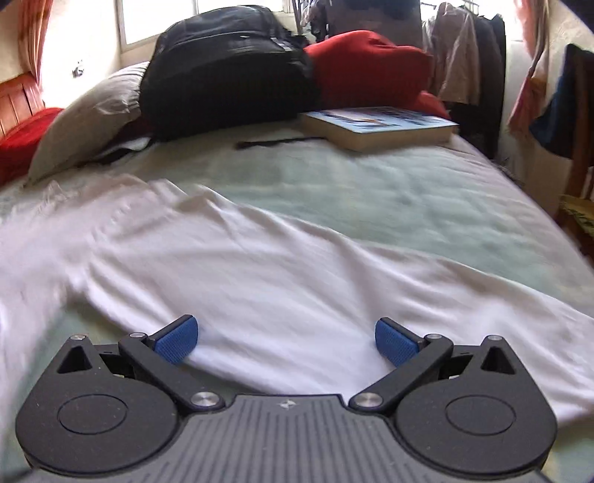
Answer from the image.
Depth estimate for the shirt at pixel 278,290, please. 0.168m
Depth estimate for pixel 87,334, please. 0.139m
Depth estimate for pixel 233,340, please. 0.140m
Depth estimate for pixel 338,93, please. 0.547m
